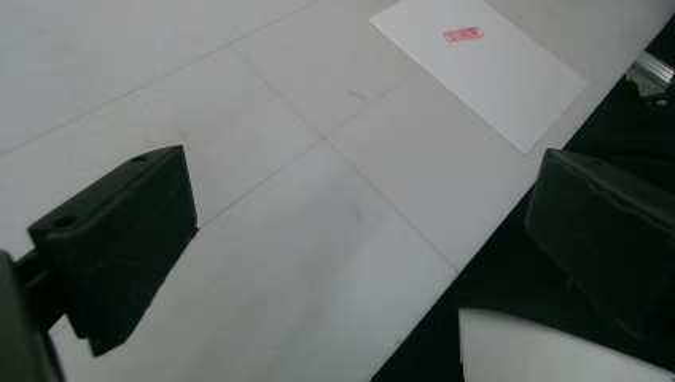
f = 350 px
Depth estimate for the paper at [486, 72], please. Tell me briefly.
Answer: That's 10.0 inches.
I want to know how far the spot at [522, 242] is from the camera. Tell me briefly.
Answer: 8.5 inches or so.
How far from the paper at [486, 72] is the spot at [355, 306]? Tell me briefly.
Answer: Roughly 7.7 inches in a straight line.
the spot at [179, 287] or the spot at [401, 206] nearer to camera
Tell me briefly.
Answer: The nearer one is the spot at [179, 287].
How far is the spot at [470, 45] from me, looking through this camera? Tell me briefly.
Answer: I'd say 10.3 inches.
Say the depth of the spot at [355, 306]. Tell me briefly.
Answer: I'd estimate 6.6 inches.
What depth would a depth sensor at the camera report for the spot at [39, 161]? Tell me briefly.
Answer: The spot at [39, 161] sits about 6.7 inches away.
